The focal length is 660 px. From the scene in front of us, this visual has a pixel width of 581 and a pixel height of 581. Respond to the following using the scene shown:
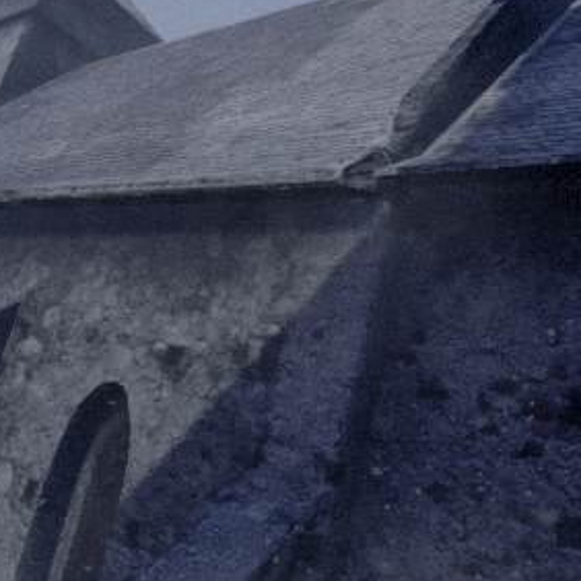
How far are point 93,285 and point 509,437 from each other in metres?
4.17

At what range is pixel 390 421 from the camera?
4741 mm

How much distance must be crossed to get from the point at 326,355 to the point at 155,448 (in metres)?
1.71

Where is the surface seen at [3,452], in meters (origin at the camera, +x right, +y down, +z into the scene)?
(-2.87, 1.58, 6.54)

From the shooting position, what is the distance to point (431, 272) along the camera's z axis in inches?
193

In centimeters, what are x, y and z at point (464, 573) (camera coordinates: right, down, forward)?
(103, 168, 419)

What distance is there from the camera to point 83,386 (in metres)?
6.16

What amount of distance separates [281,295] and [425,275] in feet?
3.62

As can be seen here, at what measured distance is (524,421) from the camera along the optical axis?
425 centimetres

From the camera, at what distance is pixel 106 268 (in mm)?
6541

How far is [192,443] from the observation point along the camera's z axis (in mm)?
5208

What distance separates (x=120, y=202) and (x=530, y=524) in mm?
4583

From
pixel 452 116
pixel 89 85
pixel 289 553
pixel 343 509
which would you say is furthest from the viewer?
pixel 89 85

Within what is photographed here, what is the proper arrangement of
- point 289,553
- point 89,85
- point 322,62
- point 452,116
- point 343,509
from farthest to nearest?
point 89,85
point 322,62
point 452,116
point 343,509
point 289,553

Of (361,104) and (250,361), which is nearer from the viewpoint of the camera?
(250,361)

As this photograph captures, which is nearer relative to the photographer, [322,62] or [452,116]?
[452,116]

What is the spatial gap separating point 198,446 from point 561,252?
2967mm

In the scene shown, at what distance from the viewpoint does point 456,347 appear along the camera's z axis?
182 inches

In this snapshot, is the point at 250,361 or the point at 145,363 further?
the point at 145,363

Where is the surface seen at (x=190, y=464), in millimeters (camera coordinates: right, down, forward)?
(-785, 1317, 5157)

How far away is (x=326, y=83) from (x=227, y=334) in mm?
3330

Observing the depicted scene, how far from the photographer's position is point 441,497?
4.40 meters

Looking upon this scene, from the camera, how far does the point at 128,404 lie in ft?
18.8
